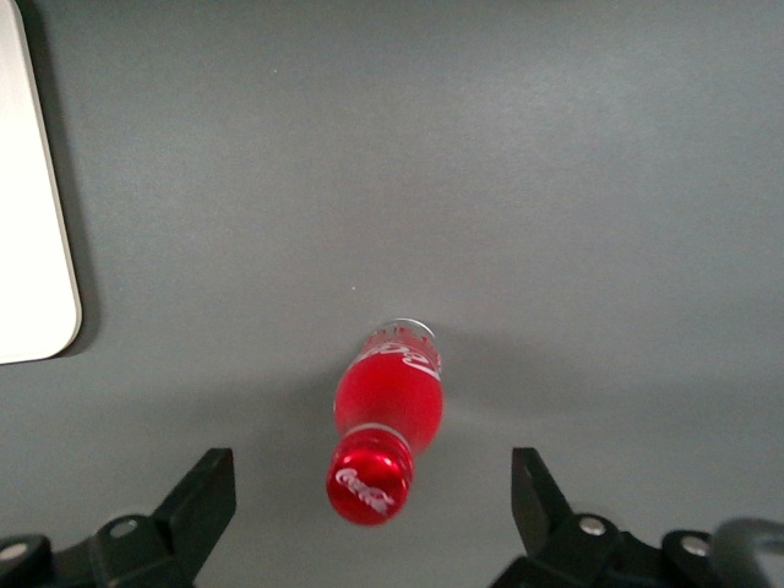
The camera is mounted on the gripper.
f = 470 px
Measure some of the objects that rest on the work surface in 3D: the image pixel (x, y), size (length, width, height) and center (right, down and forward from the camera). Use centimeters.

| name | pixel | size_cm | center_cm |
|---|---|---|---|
| red coca-cola bottle | [388, 401] | [4.7, 3.7, 18.3] | [0.1, 4.4, 23.6] |

